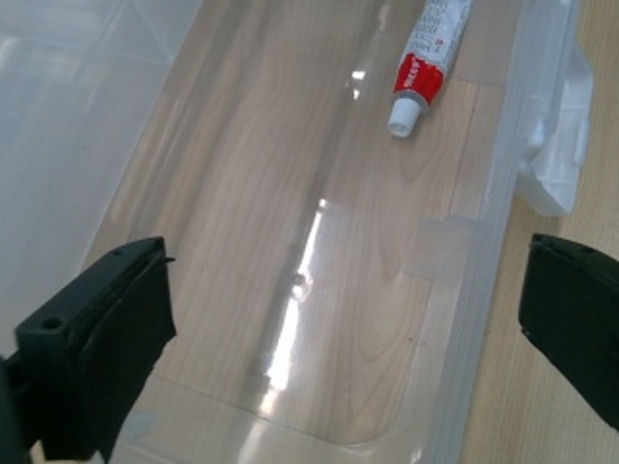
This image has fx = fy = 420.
Input: For the point at column 88, row 80 and the point at column 589, row 35, which is farther from the camera?
Output: the point at column 88, row 80
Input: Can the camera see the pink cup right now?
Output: no
Input: Camera-to-tube @ column 428, row 49 range?
Output: approximately 240 mm
